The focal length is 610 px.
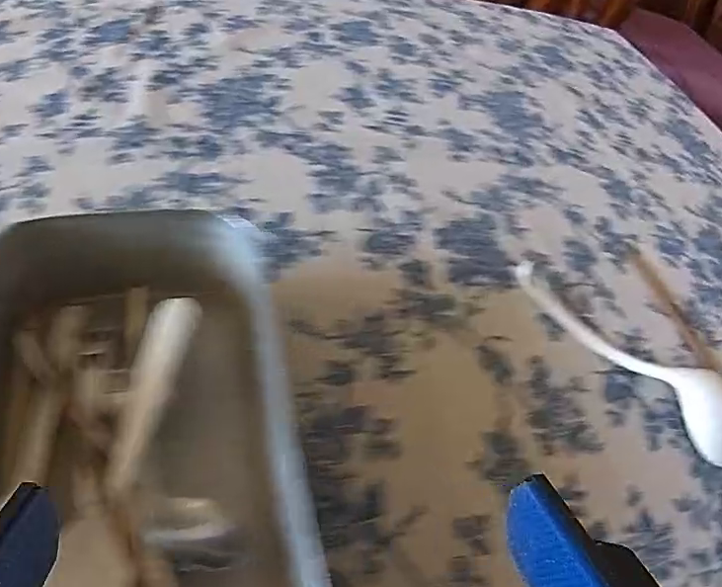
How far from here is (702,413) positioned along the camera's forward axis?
287 millimetres

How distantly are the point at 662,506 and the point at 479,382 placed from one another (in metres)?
0.12

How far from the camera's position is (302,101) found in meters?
0.45

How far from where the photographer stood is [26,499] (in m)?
0.10

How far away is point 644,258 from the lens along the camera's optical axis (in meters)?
0.40

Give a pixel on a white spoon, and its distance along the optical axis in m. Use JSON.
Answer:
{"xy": [138, 398], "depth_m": 0.226}

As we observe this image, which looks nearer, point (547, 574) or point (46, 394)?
point (547, 574)

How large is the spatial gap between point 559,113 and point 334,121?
22.6 centimetres

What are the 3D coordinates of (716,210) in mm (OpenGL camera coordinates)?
(322, 76, -477)

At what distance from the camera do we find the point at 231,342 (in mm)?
281

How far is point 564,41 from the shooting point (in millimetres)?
674

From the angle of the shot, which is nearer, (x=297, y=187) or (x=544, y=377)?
(x=544, y=377)

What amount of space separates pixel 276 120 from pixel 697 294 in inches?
12.86

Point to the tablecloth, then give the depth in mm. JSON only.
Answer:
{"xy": [285, 123], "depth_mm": 422}

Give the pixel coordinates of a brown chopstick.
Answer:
(710, 369)

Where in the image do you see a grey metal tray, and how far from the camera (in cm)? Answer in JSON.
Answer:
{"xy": [285, 439], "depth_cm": 20.3}

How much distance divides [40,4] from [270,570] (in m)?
0.60

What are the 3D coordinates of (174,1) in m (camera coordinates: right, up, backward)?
(-0.184, 0.305, -0.556)

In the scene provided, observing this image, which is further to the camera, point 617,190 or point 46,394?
point 617,190

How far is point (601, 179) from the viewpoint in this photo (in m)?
0.46

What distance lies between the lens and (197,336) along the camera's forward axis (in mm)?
279
